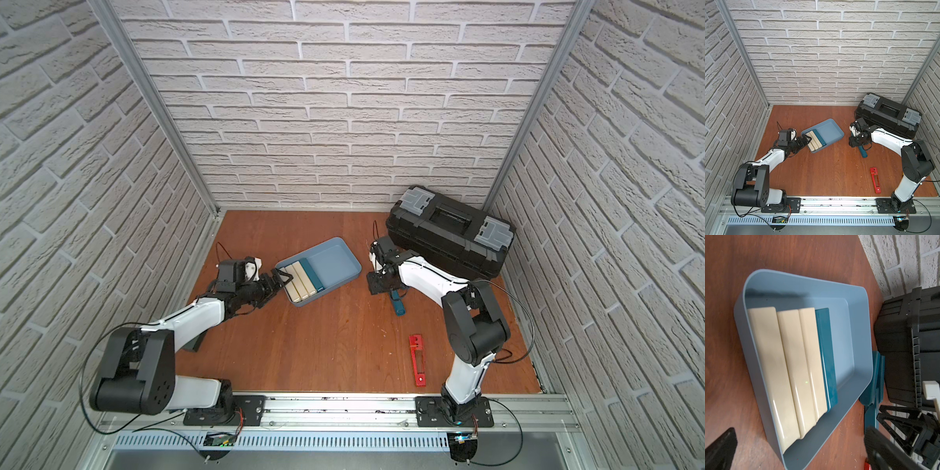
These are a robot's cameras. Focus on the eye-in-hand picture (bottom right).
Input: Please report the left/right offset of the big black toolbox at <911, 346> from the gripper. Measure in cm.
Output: right by 32.0 cm
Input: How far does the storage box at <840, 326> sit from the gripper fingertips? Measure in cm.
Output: 22.5 cm
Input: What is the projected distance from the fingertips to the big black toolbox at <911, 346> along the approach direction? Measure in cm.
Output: 29.1 cm
